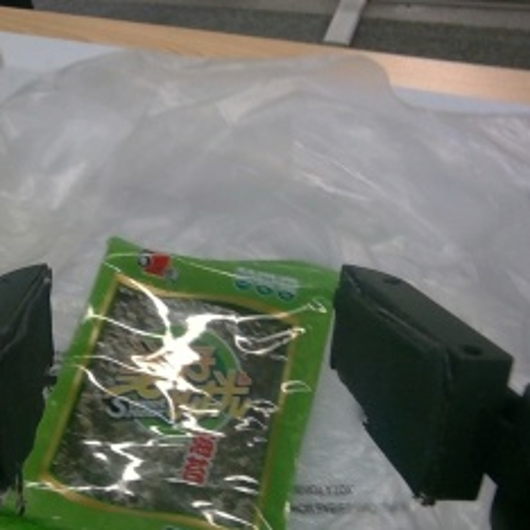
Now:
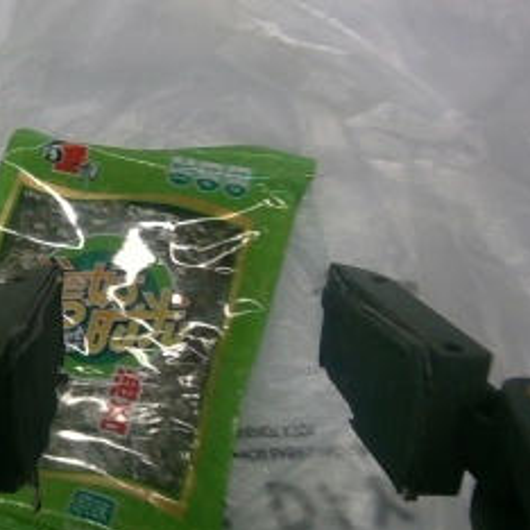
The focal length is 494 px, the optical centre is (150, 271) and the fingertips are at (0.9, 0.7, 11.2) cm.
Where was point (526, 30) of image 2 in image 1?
[499, 195]
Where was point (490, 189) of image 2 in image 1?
[481, 305]
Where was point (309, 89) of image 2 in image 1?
[342, 223]
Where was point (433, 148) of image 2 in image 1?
[438, 271]
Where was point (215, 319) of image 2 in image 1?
[272, 396]
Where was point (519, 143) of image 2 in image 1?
[501, 273]
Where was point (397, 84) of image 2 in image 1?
[408, 223]
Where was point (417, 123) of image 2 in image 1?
[425, 252]
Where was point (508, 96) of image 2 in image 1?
[490, 237]
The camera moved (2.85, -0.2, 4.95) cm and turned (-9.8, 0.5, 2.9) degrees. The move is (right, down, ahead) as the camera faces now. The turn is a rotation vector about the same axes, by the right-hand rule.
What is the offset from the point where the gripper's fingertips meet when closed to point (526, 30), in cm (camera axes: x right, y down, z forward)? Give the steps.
In image 1: (499, 195)
Lens distortion: small
Without the rotation = (499, 195) rotated by (9.8, -0.5, -2.9) degrees = (502, 88)
Disparity in y = 88 - 30 = 58 px
Pixels from centre = 88 - 271 = -183 px
Depth = (focal length * move down - pixels from centre * move ahead) / disparity = (494 * (-0.2) - (-183) * 4.95) / 58 = (-98.8 - (-905.85)) / 58 = 807.05 / 58 = 13.9 cm
Right of the camera = (x - centre x) * depth / focal length = (526 - 150) * 13.9 / 494 = 10.6 cm
Down from the camera = (y - centre y) * depth / focal length = (30 - 271) * 13.9 / 494 = -6.8 cm
Offset = (right, down, depth) - fingertips = (10.6, -6.8, 13.9) - (0.9, 0.7, 11.2) = (9.7, -7.5, 2.7) cm
Would the fingertips close on that exact spot? no
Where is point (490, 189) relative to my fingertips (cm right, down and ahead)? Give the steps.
In image 1: (481, 305)
Lens distortion: small
Without the rotation = (481, 305) rotated by (9.8, -0.5, -2.9) degrees = (476, 204)
Disparity in y = 204 - 189 = 15 px
Pixels from centre = 204 - 271 = -67 px
Depth = (focal length * move down - pixels from centre * move ahead) / disparity = (494 * (-0.2) - (-67) * 4.95) / 15 = (-98.8 - (-331.65)) / 15 = 232.85 / 15 = 15.5 cm
Right of the camera = (x - centre x) * depth / focal length = (490 - 150) * 15.5 / 494 = 10.7 cm
Down from the camera = (y - centre y) * depth / focal length = (189 - 271) * 15.5 / 494 = -2.6 cm
Offset = (right, down, depth) - fingertips = (10.7, -2.6, 15.5) - (0.9, 0.7, 11.2) = (9.8, -3.3, 4.3) cm
Would the fingertips close on that exact spot? no
